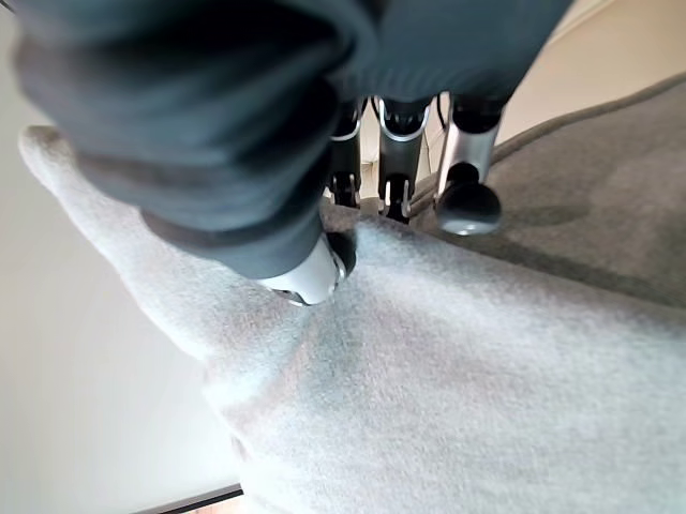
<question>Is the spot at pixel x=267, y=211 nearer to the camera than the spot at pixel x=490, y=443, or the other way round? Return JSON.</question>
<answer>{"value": "spot at pixel x=267, y=211"}</answer>
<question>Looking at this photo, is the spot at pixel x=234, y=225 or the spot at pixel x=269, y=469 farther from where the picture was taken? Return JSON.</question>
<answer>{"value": "spot at pixel x=269, y=469"}</answer>
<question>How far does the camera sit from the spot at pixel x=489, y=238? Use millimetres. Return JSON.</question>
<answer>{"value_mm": 138}</answer>
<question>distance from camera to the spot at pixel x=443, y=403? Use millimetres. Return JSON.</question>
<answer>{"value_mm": 134}</answer>
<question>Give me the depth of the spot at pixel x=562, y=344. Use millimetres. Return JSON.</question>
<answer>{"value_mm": 125}</answer>
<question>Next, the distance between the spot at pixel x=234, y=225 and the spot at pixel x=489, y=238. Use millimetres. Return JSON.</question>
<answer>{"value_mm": 115}</answer>
